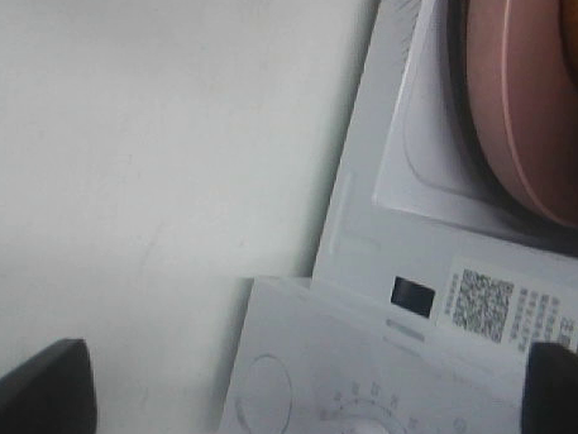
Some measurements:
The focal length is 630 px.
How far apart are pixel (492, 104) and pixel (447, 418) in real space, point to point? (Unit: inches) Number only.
5.2

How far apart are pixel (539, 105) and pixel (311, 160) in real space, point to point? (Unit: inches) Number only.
4.9

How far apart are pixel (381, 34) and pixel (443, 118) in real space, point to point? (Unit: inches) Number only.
1.9

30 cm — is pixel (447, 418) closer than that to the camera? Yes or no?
yes

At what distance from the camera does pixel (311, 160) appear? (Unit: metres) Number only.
0.322

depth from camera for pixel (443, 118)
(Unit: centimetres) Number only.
30.2

